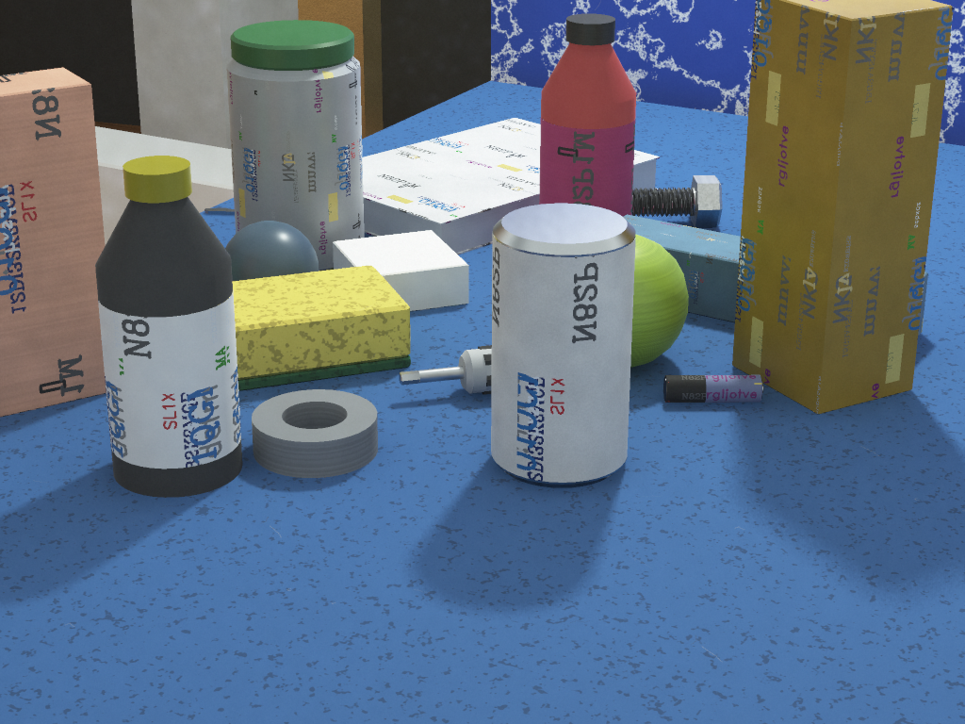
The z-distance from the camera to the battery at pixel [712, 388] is 36.1 inches.
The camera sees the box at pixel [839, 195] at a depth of 34.1 inches.
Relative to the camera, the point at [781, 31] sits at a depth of 34.5 inches.
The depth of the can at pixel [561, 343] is 31.6 inches.
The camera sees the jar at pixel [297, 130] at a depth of 41.5 inches.
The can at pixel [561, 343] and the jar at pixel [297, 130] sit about 12.5 inches from each other.
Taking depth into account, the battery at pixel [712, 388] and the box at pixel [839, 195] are 4.8 inches apart.
